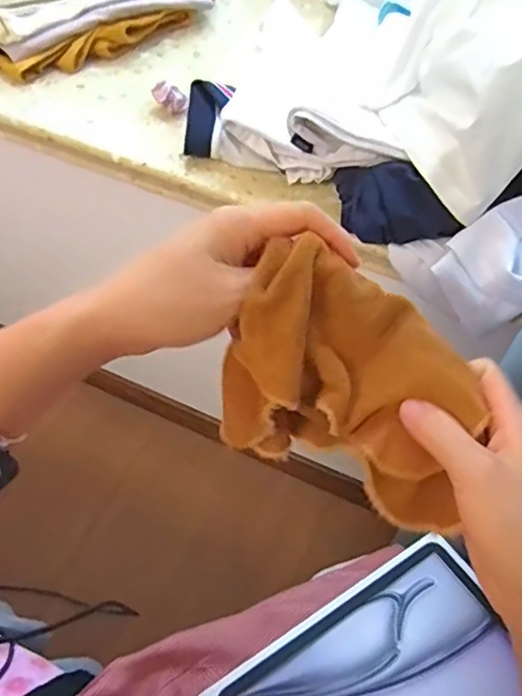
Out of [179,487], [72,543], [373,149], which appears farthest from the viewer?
[179,487]

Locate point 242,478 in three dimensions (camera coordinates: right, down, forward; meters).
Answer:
(-0.035, 0.258, 1.168)

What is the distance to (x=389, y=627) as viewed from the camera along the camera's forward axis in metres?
0.496

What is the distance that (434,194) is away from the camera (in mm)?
539

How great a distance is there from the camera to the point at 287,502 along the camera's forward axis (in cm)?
111.2

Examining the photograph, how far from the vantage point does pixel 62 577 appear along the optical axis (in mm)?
1002

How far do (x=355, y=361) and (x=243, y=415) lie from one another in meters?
0.081

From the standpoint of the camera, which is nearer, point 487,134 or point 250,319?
point 250,319

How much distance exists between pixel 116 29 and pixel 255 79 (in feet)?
0.748

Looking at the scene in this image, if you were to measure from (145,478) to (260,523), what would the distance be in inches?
9.77

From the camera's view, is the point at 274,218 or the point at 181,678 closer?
the point at 274,218

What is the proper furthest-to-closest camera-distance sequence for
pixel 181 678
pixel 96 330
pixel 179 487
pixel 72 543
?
pixel 179 487 → pixel 72 543 → pixel 181 678 → pixel 96 330

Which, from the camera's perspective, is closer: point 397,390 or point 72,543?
point 397,390

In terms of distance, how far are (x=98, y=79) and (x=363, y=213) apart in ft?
1.297

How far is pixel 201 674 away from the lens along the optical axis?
502 millimetres

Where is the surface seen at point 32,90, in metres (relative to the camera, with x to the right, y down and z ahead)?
(-0.272, -0.308, 0.751)

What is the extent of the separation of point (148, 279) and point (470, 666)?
409 mm

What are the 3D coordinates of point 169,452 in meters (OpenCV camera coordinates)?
(-0.184, 0.213, 1.218)

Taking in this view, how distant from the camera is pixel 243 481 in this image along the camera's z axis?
116.4cm

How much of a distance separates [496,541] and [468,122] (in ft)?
1.177

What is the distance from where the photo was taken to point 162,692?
0.492 metres

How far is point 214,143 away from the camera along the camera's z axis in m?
0.640

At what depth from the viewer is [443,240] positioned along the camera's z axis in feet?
1.824
